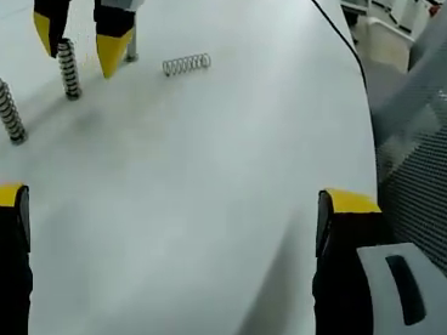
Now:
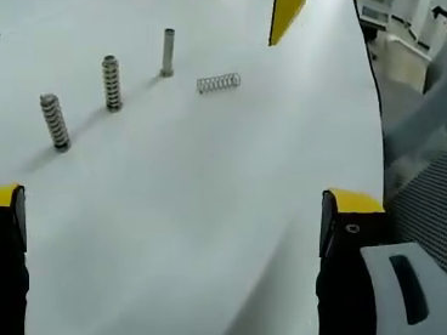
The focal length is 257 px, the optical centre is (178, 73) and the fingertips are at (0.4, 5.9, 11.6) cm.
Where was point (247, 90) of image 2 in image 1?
[219, 71]
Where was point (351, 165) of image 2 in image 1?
[341, 150]
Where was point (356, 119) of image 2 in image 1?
[342, 100]
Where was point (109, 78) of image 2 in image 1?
[66, 62]
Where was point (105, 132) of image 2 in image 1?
[65, 122]
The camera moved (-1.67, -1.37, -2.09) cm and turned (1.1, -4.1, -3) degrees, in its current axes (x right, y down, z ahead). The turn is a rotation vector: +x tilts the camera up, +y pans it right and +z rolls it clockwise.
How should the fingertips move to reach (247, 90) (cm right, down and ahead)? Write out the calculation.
In image 1: (219, 71)
Lens distortion: small
Corrected for the turn = (219, 71) rotated by (-1.1, 4.1, 3) degrees = (238, 79)
Shift in y = 79 − 90 = -11 px
Pixels from centre = 79 − 73 = 6 px
Depth = (focal length × move down − pixels from centre × move ahead) ÷ shift = (257 × (-1.37) − 6 × (-2.09)) ÷ (-11) = (-352.09 − (-12.54)) ÷ (-11) = -339.55 ÷ (-11) = 30.9 cm
Right of the camera ≈ 8.5 cm
Down from the camera ≈ 2.1 cm
Offset = (right, down, depth) − fingertips = (8.5, 2.1, 30.9) − (0.4, 5.9, 11.6) = (8.1, -3.8, 19.3) cm
Would the fingertips close on that exact spot? no
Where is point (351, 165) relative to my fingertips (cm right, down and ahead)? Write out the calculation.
In image 1: (341, 150)
Lens distortion: too large to triangulate
Estimated depth ≈ 20.5 cm
Right of the camera ≈ 17.5 cm
Down from the camera ≈ 9.4 cm
Offset = (right, down, depth) − fingertips = (17.5, 9.4, 20.5) − (0.4, 5.9, 11.6) = (17.1, 3.5, 8.9) cm
Would the fingertips close on that exact spot? no
